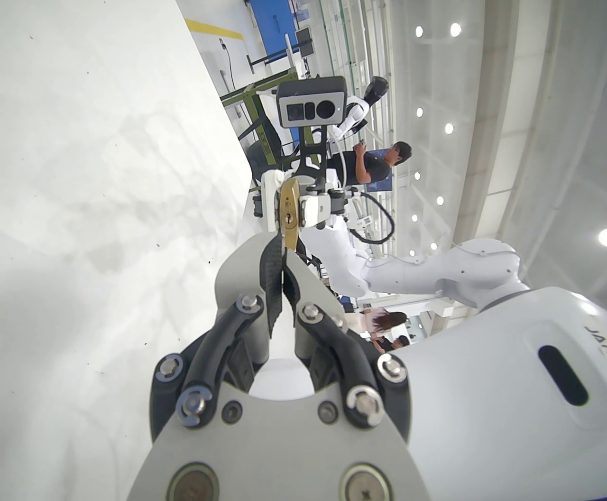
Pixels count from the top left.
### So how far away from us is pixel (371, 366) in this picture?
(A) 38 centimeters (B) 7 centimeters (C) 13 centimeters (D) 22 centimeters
B

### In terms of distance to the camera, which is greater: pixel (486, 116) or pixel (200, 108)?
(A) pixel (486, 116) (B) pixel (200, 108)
A

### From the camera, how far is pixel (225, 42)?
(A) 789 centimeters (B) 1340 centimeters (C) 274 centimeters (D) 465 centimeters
C

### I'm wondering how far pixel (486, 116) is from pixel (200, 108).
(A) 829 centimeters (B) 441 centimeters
B

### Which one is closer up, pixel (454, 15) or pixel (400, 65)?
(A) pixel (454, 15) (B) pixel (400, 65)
A

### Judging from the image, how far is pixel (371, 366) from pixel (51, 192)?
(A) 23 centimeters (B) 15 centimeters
A

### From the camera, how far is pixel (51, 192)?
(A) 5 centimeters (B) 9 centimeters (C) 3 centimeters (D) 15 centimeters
D

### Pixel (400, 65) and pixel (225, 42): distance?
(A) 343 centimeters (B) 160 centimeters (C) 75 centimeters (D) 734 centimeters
A

